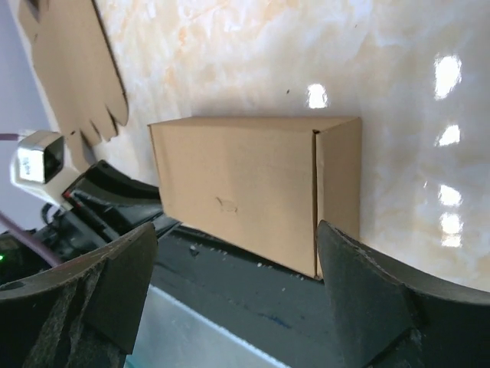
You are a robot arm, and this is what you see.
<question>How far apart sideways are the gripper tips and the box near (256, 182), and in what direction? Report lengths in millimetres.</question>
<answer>right by 11mm</answer>
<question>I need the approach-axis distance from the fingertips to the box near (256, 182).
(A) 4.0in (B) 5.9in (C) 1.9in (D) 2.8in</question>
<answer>(C) 1.9in</answer>
